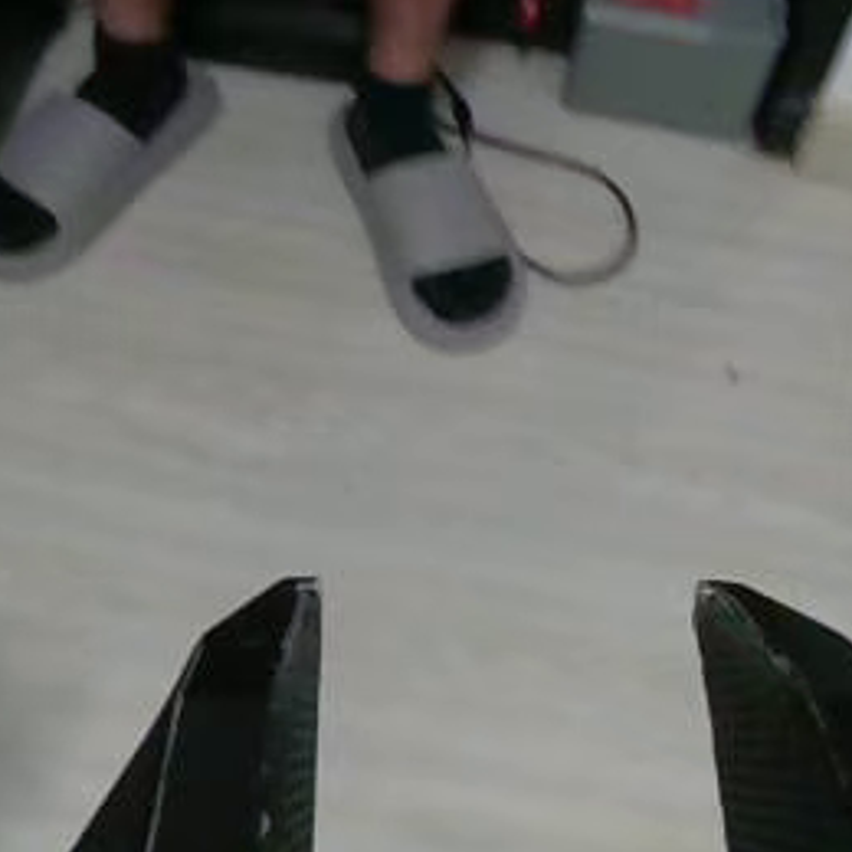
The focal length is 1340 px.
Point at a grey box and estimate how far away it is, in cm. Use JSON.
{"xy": [676, 54], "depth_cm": 114.5}
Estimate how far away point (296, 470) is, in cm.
97.5
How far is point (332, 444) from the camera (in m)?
0.992
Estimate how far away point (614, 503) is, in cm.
98.3
